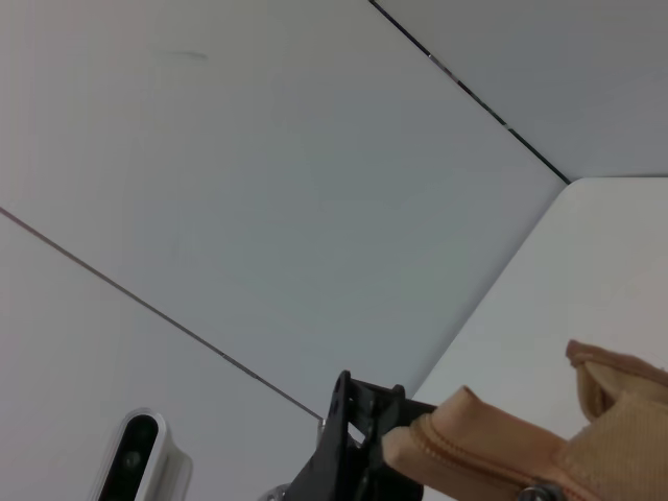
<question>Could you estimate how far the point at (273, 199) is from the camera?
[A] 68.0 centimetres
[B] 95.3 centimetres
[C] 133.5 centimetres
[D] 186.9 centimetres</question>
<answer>[A] 68.0 centimetres</answer>
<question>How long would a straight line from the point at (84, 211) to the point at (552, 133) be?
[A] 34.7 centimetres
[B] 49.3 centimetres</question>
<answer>[B] 49.3 centimetres</answer>
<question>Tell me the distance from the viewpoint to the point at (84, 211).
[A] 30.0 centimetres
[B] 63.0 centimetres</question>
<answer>[B] 63.0 centimetres</answer>
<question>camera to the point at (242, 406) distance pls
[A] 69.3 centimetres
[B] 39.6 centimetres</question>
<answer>[A] 69.3 centimetres</answer>
